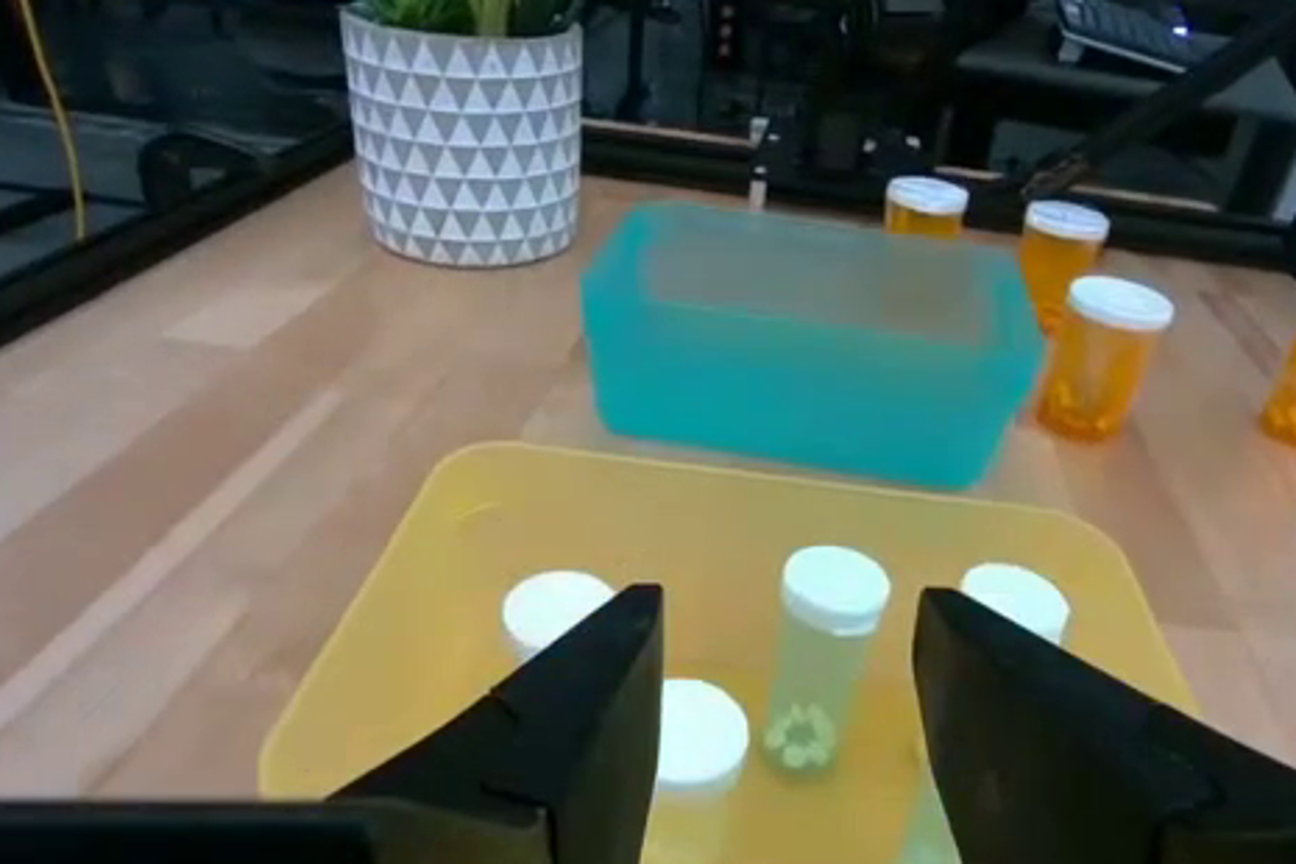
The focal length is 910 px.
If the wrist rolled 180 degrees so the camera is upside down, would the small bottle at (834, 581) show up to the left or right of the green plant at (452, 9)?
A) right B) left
B
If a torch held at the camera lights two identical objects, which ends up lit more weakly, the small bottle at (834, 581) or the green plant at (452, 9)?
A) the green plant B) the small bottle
A
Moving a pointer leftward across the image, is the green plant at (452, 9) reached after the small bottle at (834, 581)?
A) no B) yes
B
